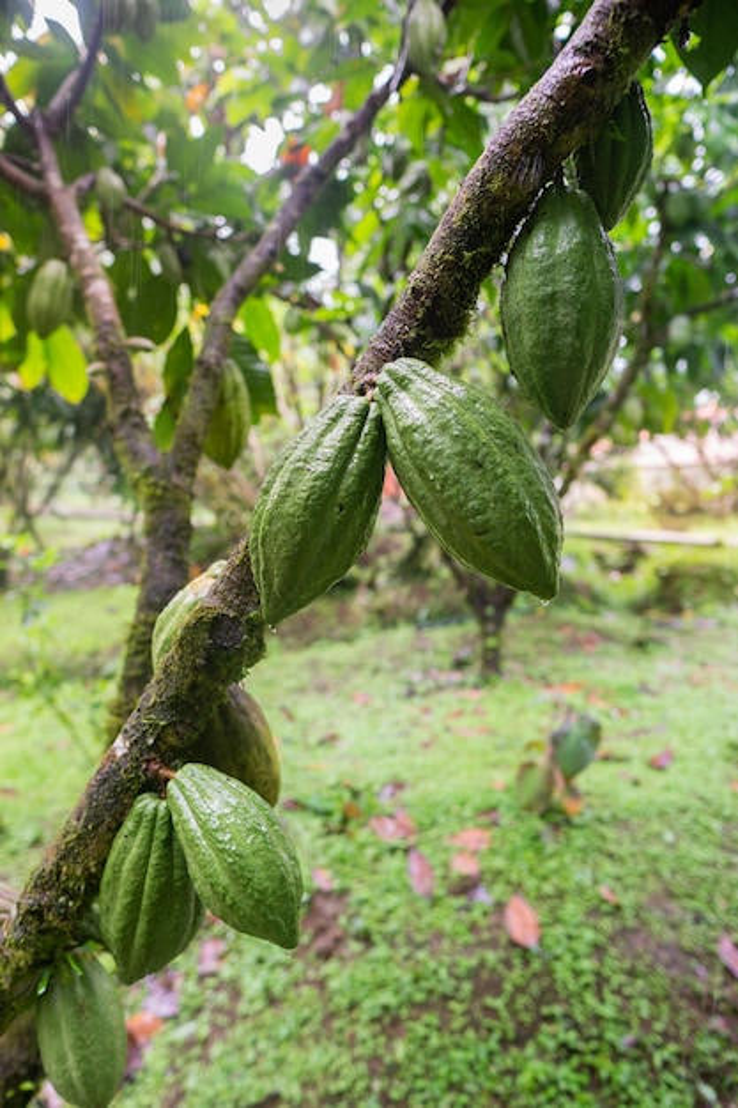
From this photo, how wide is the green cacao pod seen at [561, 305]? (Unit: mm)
Roughly 84 mm
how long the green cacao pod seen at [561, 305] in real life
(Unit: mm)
Roughly 164 mm
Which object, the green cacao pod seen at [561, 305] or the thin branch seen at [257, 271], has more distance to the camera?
The thin branch
